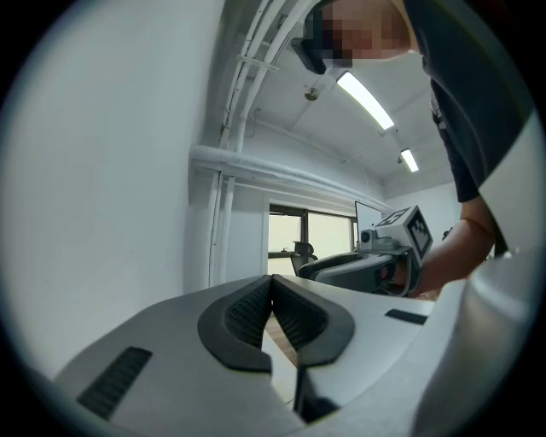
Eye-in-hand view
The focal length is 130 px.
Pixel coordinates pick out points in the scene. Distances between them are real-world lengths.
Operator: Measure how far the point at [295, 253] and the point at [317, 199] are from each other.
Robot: Approx. 4.2 feet.
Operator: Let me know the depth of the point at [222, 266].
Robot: Approx. 4.4 feet.
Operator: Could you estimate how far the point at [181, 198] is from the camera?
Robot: Approx. 3.7 feet.
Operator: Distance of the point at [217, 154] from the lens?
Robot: Approx. 4.0 feet.
